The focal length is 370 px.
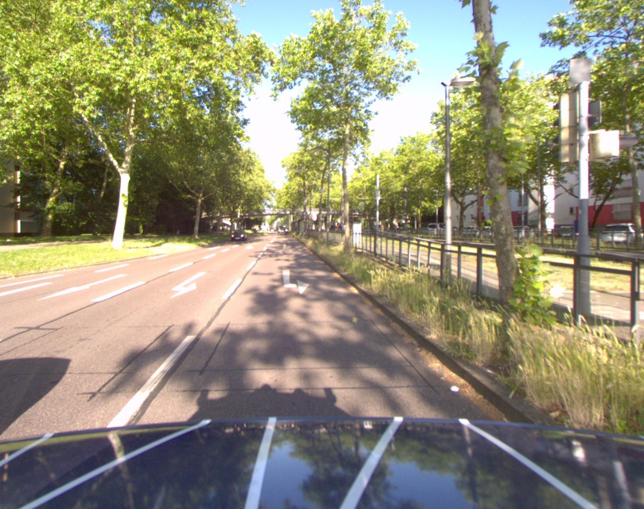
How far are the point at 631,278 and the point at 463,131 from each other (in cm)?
2625

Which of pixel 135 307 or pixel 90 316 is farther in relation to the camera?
pixel 135 307

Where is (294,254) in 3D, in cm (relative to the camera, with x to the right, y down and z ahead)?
(-187, -1, 2201)

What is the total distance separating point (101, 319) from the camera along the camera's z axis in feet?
22.7

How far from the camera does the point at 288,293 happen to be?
30.9 ft

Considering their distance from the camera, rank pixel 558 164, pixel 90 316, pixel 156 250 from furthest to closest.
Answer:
pixel 156 250
pixel 90 316
pixel 558 164

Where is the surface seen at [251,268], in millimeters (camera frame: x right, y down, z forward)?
(-3064, 565, 15170)

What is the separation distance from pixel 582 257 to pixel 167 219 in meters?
53.5

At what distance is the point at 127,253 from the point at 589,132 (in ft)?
68.5

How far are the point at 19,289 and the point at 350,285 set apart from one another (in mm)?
9776

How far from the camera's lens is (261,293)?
31.2ft

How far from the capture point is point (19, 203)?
31.2 metres

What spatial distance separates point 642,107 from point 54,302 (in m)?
25.7

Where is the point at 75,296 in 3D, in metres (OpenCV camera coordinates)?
(-6.70, 1.14, 9.26)

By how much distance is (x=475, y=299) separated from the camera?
714 centimetres

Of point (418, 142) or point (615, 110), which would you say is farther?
point (418, 142)

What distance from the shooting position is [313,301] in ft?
27.7

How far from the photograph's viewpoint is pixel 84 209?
112 feet

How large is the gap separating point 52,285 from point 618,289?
13.4 meters

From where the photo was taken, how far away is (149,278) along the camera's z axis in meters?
12.5

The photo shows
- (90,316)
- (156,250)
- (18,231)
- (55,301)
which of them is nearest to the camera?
(90,316)

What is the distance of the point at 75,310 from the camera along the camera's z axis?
25.1ft

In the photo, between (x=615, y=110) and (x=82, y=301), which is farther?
(x=615, y=110)
